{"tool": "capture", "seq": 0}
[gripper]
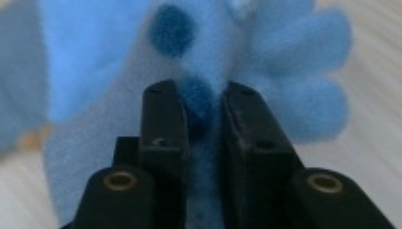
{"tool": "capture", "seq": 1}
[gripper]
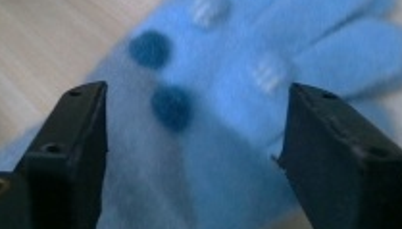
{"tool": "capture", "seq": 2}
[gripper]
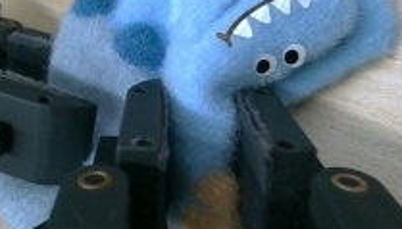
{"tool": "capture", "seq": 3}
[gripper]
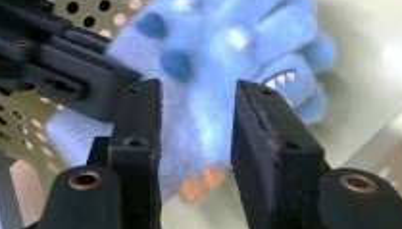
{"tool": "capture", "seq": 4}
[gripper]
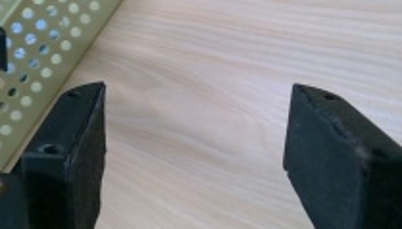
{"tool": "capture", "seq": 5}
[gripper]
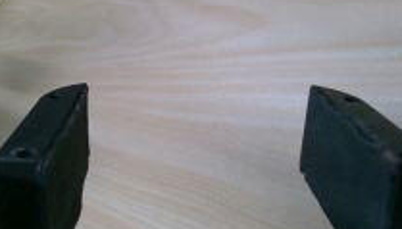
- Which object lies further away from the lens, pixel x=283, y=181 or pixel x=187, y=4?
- pixel x=187, y=4
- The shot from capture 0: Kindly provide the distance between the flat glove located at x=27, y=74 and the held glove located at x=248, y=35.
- 0.117m
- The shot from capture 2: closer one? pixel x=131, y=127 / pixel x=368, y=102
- pixel x=131, y=127
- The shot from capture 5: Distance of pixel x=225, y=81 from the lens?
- 0.187m
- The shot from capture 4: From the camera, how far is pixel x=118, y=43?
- 0.361m
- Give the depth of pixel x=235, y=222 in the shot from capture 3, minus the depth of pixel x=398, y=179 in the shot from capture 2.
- 0.124m
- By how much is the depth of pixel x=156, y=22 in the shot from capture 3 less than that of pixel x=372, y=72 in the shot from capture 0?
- 0.029m
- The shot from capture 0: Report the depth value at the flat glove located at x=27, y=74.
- 0.180m
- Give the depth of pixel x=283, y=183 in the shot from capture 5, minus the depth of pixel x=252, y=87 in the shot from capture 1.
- 0.020m
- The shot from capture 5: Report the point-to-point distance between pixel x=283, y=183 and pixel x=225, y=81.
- 0.054m
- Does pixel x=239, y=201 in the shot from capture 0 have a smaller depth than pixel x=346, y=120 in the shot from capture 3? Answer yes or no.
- yes
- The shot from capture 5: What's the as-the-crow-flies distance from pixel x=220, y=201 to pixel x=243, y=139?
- 0.026m
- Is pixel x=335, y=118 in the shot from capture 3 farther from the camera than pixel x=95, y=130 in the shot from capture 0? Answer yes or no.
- yes
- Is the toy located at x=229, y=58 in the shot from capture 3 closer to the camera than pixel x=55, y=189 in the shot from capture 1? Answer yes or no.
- no
